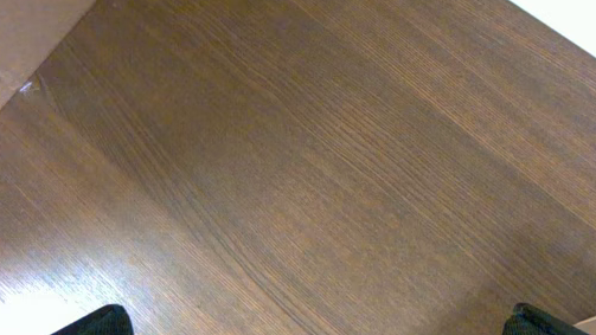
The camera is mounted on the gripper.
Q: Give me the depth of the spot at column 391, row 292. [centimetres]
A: 38.2 cm
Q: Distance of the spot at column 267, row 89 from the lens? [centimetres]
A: 44.6 cm
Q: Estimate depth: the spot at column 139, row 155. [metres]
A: 0.457 m
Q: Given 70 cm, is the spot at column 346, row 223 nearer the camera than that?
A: yes
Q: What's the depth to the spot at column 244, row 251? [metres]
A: 0.416 m
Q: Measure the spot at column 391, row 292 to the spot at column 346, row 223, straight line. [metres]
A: 0.085 m
